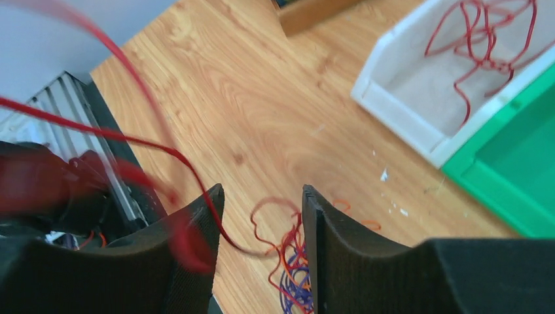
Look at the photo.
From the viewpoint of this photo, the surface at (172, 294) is 0.07 meters away.
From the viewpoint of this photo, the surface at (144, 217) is 0.38 meters away.
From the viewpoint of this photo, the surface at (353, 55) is 0.37 meters away.
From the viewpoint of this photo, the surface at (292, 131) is 0.35 meters away.
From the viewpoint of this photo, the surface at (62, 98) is 0.50 meters away.
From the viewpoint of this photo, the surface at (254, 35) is 0.43 meters away.
